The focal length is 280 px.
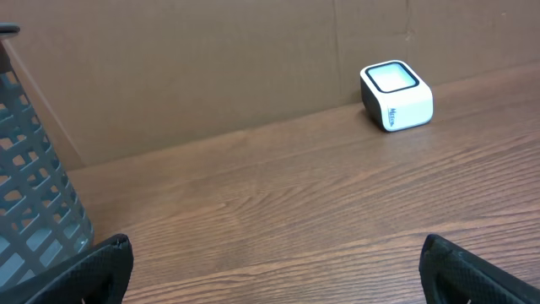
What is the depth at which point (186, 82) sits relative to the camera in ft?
1.903

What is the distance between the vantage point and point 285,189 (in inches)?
15.82

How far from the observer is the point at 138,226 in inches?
15.80

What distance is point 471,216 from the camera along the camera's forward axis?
0.292 m

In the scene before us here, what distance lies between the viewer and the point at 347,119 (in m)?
0.557

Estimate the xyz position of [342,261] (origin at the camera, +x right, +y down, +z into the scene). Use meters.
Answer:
(0.072, 0.111, 0.279)

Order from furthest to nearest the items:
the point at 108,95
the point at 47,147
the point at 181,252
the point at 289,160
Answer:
1. the point at 108,95
2. the point at 289,160
3. the point at 181,252
4. the point at 47,147

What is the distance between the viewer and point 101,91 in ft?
1.906

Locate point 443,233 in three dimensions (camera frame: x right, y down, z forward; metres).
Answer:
(0.178, 0.083, 0.282)

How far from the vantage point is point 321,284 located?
263 millimetres

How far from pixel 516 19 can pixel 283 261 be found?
67.7cm

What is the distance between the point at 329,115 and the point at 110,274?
554 millimetres

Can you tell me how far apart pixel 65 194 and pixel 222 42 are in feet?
1.260

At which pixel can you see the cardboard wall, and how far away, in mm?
(211, 67), 568 mm

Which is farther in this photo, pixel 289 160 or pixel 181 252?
pixel 289 160

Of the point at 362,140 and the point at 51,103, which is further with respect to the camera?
the point at 51,103

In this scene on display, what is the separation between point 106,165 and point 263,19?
46.5cm

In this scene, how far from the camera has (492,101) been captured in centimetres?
49.3
